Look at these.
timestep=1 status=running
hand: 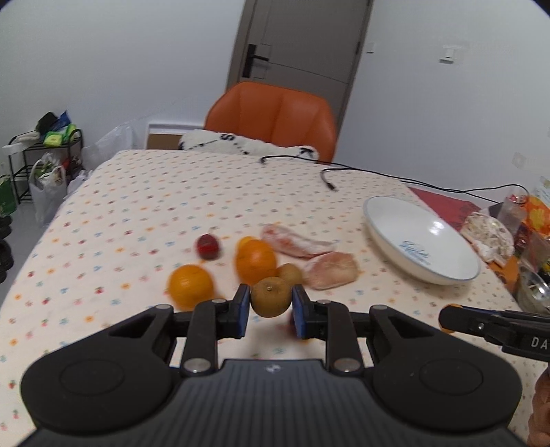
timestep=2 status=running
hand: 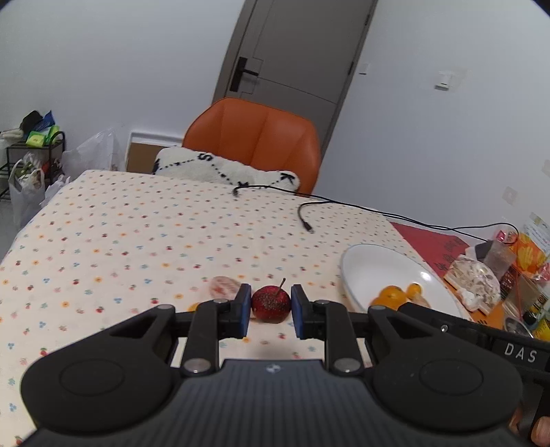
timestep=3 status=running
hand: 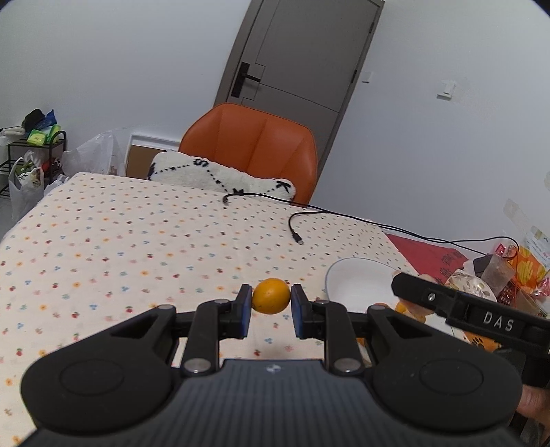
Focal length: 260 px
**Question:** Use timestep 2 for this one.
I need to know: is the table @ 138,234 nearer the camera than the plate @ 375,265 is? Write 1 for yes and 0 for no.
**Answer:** 1

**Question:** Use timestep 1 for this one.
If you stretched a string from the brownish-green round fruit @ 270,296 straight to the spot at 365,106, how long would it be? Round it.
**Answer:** approximately 1.70 meters

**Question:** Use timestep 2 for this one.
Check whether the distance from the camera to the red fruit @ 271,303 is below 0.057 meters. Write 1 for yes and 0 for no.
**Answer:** 0

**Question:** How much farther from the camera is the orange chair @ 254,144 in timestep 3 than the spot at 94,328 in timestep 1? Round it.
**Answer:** 0.72 meters

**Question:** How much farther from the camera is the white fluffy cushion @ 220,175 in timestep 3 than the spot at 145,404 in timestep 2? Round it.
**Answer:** 0.73 meters

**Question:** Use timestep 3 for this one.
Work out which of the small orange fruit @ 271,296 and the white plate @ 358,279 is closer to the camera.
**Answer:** the small orange fruit

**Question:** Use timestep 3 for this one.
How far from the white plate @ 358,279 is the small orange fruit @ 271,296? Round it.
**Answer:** approximately 0.24 meters

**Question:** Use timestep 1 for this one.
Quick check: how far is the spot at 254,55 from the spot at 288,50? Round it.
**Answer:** approximately 0.23 meters

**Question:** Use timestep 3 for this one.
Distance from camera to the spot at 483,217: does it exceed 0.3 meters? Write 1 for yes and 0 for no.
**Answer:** 1

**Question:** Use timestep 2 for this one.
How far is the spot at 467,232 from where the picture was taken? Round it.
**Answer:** approximately 0.78 meters

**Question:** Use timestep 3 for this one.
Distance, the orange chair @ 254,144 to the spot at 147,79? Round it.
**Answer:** approximately 1.01 meters

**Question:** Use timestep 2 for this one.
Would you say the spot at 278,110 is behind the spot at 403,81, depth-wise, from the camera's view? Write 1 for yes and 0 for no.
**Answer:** 0

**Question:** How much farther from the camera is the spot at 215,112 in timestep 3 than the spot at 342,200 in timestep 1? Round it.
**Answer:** 0.37 meters

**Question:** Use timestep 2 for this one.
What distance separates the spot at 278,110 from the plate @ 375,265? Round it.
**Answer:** approximately 0.73 meters

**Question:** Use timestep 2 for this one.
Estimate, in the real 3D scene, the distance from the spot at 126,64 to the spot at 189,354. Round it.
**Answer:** approximately 1.73 meters

